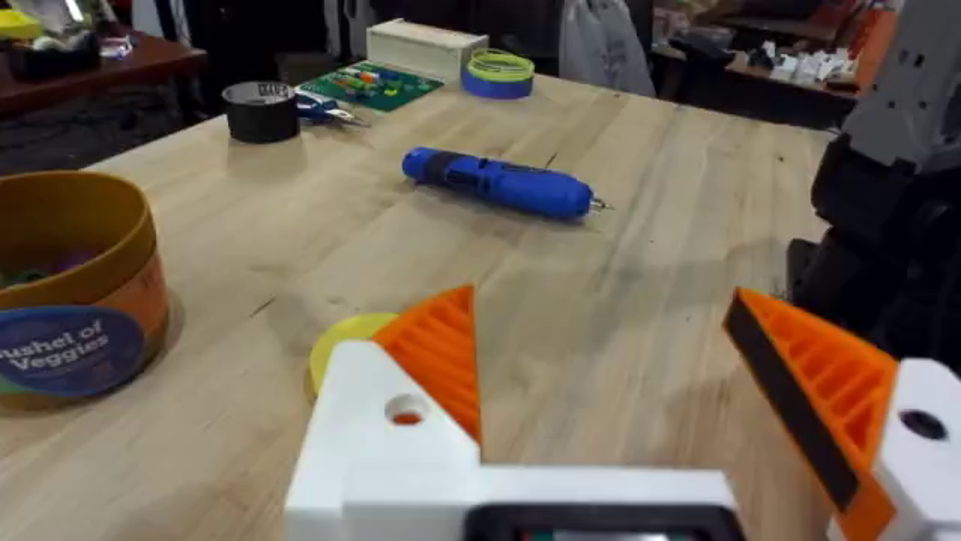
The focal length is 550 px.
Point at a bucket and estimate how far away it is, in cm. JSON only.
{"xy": [84, 310], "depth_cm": 30.1}
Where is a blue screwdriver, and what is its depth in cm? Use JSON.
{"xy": [545, 193], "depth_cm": 54.4}
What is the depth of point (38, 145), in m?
2.518
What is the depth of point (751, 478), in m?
0.333
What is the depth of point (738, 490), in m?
0.326
